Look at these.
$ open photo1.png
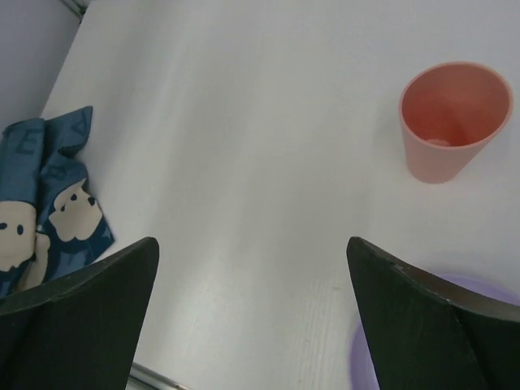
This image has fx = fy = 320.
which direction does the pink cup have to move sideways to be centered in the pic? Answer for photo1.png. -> left
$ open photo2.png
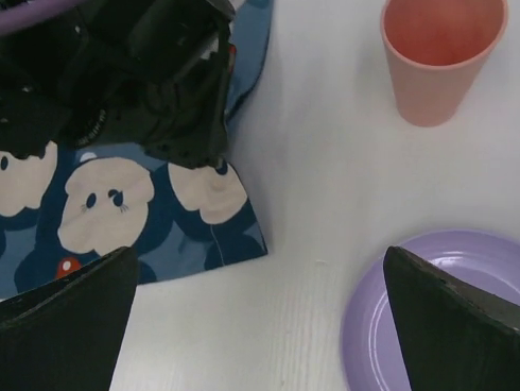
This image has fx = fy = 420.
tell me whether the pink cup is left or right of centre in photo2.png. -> right
